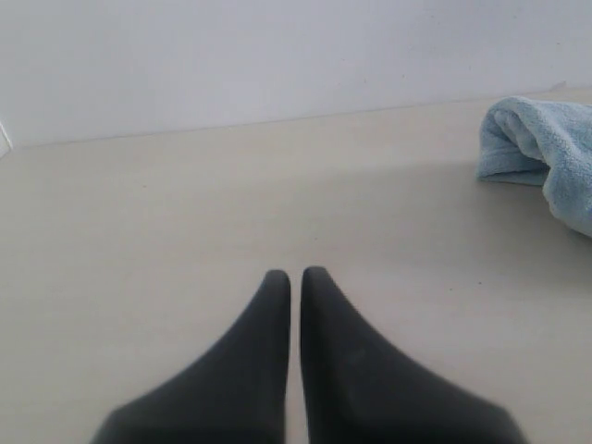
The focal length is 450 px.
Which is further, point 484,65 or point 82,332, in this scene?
point 484,65

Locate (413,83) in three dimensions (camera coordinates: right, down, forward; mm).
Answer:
(171, -170, 659)

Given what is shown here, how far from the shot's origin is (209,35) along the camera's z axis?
24.12 inches

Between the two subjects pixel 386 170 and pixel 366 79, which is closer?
pixel 386 170

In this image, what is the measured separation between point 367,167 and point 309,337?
45.8 cm

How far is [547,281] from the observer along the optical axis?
35.5 centimetres

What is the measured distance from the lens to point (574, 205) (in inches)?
14.15

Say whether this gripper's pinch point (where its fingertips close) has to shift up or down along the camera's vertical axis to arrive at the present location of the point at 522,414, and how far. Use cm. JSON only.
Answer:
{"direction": "down", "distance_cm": 9.3}

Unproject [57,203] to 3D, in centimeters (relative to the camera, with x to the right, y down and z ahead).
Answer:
(-28.5, 0.2, 55.3)

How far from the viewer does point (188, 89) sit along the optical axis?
25.82 inches

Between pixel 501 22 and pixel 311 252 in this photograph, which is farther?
pixel 501 22

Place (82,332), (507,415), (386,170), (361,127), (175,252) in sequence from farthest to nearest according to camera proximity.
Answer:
(361,127) → (386,170) → (175,252) → (82,332) → (507,415)

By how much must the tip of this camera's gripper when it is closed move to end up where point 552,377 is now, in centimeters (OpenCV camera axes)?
(15.9, 7.8, 16.7)

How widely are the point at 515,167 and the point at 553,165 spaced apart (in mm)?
105

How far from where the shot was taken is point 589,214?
35.5 cm

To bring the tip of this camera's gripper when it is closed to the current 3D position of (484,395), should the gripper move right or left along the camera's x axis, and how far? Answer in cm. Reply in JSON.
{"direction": "right", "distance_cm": 11.5}

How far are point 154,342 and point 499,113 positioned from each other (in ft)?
1.207

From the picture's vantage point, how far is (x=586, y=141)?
369 millimetres

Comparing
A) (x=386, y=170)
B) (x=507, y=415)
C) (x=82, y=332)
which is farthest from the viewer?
(x=386, y=170)

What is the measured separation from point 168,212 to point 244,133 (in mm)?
207

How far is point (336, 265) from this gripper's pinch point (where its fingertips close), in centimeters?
28.4

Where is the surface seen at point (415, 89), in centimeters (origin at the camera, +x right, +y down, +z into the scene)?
(17.6, -16.3, 66.4)

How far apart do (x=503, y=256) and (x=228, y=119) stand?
44.2 cm

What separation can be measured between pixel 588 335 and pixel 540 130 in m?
0.164

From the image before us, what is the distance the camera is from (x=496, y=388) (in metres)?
0.285

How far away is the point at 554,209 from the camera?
37.2 cm

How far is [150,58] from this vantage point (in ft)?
2.065
